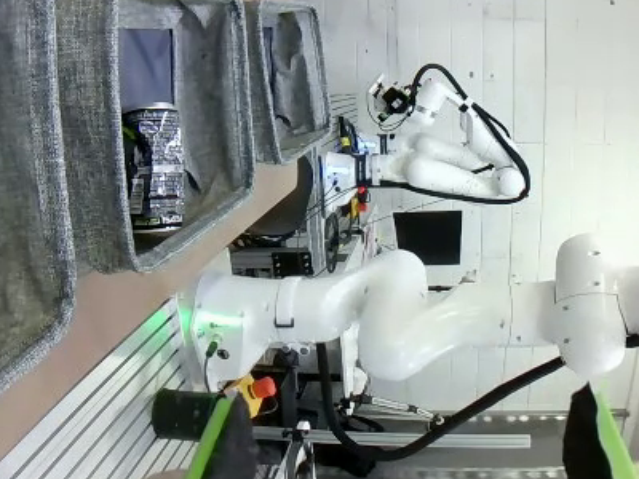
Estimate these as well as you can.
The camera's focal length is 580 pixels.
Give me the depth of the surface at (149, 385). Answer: About 82.6 centimeters.
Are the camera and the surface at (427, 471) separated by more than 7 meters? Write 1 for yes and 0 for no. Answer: 0
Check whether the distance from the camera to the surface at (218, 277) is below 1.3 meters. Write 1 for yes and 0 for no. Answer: 1
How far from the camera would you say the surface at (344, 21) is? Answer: About 355.0 centimeters.
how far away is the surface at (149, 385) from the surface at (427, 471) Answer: About 300.6 centimeters.
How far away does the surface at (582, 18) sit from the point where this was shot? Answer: About 318.0 centimeters.
